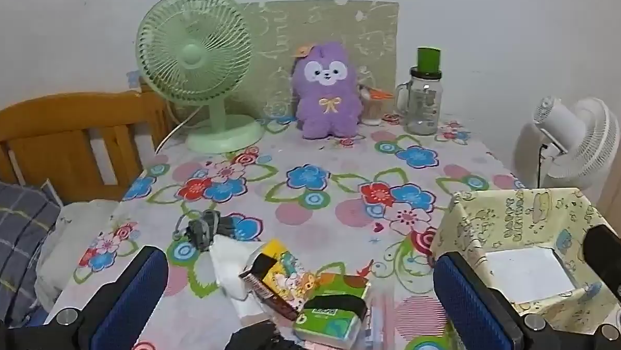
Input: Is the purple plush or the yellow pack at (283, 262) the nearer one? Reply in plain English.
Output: Of the purple plush and the yellow pack at (283, 262), the shallower in depth is the yellow pack.
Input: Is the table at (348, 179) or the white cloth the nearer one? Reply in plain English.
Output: Of the table and the white cloth, the shallower in depth is the white cloth.
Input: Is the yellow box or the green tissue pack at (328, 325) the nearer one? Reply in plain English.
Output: Of the yellow box and the green tissue pack at (328, 325), the shallower in depth is the green tissue pack.
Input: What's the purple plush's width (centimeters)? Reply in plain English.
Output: For the purple plush, the width is 14.1 cm.
